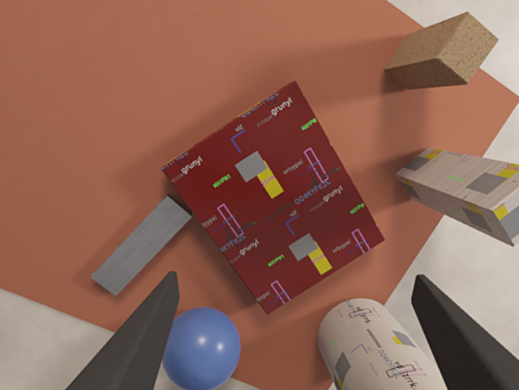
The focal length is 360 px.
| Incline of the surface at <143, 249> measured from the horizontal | 0 degrees |
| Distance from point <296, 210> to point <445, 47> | 5 inches |
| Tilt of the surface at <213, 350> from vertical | 53 degrees |
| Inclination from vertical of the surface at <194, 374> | 82 degrees |
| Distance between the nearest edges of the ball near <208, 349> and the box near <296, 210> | 1 inch |
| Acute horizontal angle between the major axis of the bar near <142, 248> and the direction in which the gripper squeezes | 45 degrees |
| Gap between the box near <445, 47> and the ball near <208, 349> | 8 inches |
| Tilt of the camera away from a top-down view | 15 degrees |
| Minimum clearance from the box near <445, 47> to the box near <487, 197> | 2 inches |
